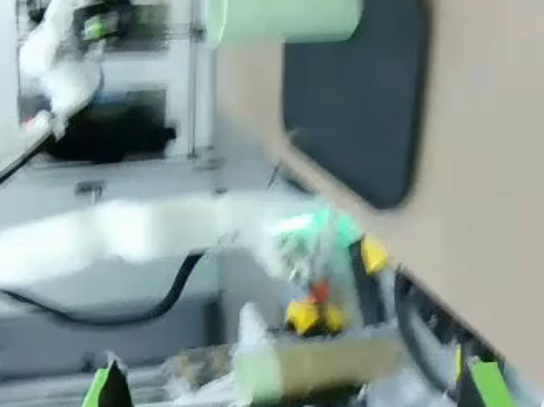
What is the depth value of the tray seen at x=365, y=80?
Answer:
around 0.651 m
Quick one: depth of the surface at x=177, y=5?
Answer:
around 4.235 m
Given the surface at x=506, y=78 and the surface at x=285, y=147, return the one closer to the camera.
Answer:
the surface at x=506, y=78
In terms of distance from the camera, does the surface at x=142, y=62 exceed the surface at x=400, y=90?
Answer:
yes
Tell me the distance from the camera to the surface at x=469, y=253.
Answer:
around 0.507 m
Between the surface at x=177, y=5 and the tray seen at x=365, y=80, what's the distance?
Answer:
around 3.901 m
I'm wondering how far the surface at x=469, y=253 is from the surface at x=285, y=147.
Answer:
around 0.445 m
